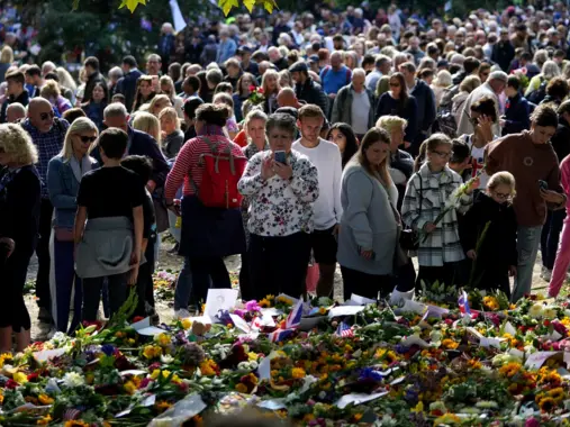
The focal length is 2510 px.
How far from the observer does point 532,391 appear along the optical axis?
11937mm

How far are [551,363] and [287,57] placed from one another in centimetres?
2931

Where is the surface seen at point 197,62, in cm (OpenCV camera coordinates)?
(-187, -322, 5358)

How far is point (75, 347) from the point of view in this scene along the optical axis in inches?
514

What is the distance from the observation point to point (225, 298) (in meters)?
15.1

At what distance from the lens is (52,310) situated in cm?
1957

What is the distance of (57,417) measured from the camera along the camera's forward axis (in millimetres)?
11350

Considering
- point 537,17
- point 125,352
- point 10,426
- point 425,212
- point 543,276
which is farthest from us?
point 537,17

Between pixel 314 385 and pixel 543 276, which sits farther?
pixel 543 276

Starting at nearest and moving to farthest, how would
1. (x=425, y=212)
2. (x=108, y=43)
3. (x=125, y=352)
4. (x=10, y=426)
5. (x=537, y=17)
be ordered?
(x=10, y=426)
(x=125, y=352)
(x=425, y=212)
(x=108, y=43)
(x=537, y=17)

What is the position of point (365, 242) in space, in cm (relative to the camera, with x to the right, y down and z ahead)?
(57, 20, 1763)

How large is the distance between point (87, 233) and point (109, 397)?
5301mm

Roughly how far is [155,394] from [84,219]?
5.31 metres

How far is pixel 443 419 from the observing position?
1112 centimetres

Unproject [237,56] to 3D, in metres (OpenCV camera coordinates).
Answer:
(-0.86, -2.86, 45.79)

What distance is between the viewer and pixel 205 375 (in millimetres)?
12510

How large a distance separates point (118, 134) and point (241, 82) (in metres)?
15.3

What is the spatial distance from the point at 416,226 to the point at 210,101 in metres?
14.9

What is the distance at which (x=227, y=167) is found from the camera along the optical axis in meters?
18.7

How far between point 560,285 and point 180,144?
4.13 meters

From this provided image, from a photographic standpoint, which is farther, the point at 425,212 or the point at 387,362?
the point at 425,212

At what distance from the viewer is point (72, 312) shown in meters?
20.8

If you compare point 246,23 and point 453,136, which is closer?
point 453,136
